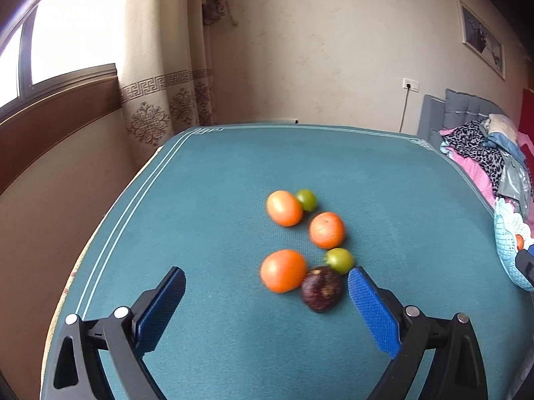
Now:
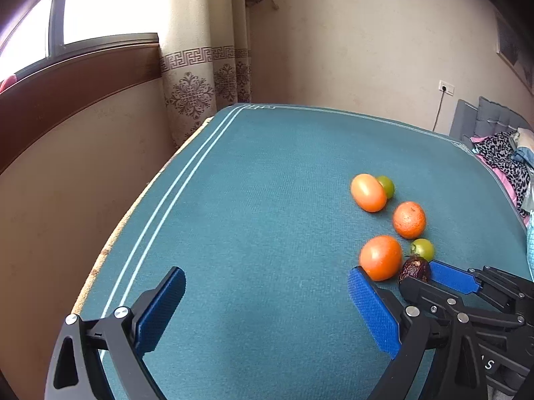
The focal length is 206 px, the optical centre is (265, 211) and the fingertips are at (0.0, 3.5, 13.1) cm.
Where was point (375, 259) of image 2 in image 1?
[272, 273]
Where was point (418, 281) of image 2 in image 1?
[314, 292]
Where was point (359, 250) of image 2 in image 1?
[261, 265]
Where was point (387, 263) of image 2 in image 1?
[285, 276]
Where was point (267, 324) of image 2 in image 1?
[181, 328]
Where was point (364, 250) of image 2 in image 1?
[264, 265]
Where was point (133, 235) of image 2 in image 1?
[92, 260]
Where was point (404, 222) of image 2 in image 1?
[317, 233]
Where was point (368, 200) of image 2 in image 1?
[281, 215]
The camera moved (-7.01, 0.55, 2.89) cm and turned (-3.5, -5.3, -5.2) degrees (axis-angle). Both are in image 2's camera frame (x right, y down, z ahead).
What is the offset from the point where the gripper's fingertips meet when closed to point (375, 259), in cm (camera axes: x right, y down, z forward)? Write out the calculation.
Match in image 1: (272, 273)
Lens distortion: too large to triangulate
Depth ≈ 14.0 cm
Right of the camera ≈ 8.5 cm
Down from the camera ≈ 3.7 cm
From the fingertips = (right, down, depth) − fingertips = (8.5, 3.7, 14.0) − (0.0, 3.5, 13.1) = (8.5, 0.2, 0.9) cm
If I closed now, would that point be between the fingertips? no
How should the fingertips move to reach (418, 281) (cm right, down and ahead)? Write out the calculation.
Match in image 1: (314, 292)
Lens distortion: too large to triangulate
Depth ≈ 11.2 cm
Right of the camera ≈ 11.1 cm
Down from the camera ≈ 5.0 cm
From the fingertips = (right, down, depth) − fingertips = (11.1, 5.0, 11.2) − (0.0, 3.5, 13.1) = (11.1, 1.5, -1.9) cm
If I closed now, would that point be between the fingertips? no
